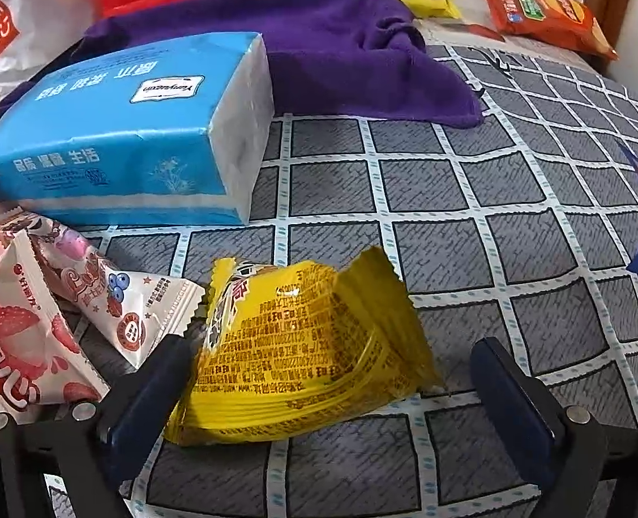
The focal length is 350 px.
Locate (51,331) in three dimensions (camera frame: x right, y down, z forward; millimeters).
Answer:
(-98, 28, 97)

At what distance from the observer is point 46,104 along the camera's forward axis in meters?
0.116

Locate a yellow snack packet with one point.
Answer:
(301, 355)

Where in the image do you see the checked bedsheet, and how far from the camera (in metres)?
[494,208], 0.142 metres

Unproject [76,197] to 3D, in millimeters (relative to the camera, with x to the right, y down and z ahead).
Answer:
(-109, -26, 127)

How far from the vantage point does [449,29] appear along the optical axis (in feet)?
0.952

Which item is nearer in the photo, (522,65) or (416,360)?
(416,360)

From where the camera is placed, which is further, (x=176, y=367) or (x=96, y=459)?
(x=176, y=367)

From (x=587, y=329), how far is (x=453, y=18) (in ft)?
1.222

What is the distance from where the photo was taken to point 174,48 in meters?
0.127

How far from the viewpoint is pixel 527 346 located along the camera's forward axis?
106 mm

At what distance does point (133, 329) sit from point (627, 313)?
0.652 feet

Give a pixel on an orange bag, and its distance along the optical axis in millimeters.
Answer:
(544, 15), 278 millimeters

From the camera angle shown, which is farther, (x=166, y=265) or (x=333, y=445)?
(x=166, y=265)

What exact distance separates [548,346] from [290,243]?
108 mm

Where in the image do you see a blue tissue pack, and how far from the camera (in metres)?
(137, 128), 0.100 metres

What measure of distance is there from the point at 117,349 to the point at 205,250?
0.053m

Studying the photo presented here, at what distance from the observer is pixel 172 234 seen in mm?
142

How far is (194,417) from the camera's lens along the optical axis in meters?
0.085

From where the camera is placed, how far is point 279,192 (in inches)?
6.07

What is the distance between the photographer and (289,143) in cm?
17.3
